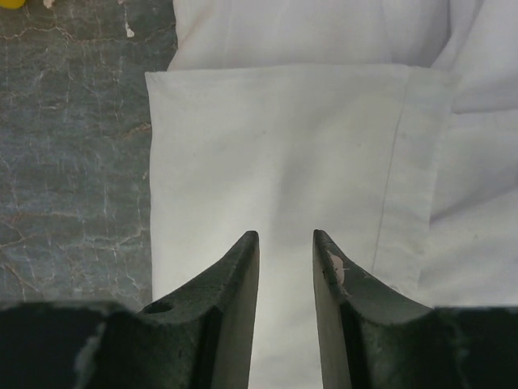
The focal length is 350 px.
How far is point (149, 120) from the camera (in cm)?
21.5
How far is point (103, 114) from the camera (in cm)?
21.4
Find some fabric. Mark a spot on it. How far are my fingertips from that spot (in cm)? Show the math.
Where the fingertips would meet: at (284, 239), depth ≈ 14.9 cm
Fabric: at (269, 157), depth ≈ 18.7 cm
Forward = object depth - fingertip depth = 18.7 - 14.9 = 3.8 cm
Right of the fingertips ≈ -0.8 cm
Down from the fingertips ≈ -3.9 cm
Total distance = √(forward² + right² + down²) = √(3.8² + (-0.8)² + (-3.9)²) = 5.5 cm
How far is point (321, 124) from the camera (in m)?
0.184
